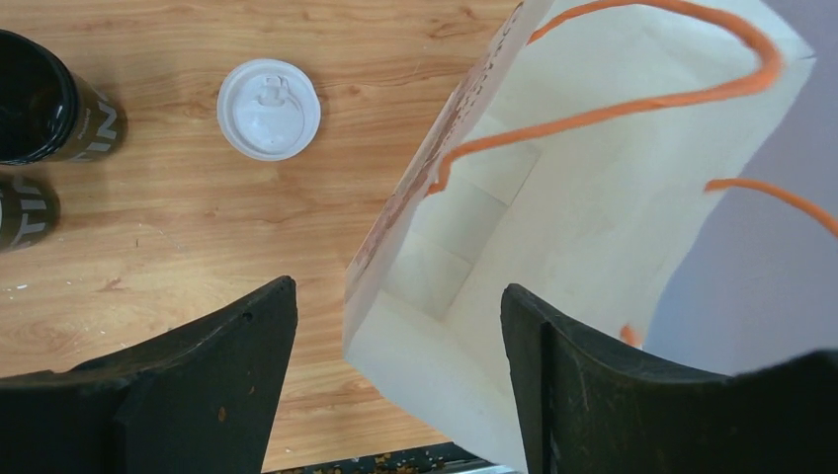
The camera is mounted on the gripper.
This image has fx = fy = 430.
> Tell me the sideways offset of the cream paper bag @ x=484, y=241 relative to the end effector.
a: 7.7cm right
b: 7.7cm left
a: 7.7cm right
> Tell me the sideways offset of the black cup @ x=30, y=207 relative to the end effector.
a: 30.6cm right
b: 30.6cm left
b: 30.6cm left
> Would moving the gripper 7cm in its pointing direction leave it still before the black cup @ x=30, y=207?
a: Yes
b: No
a: Yes
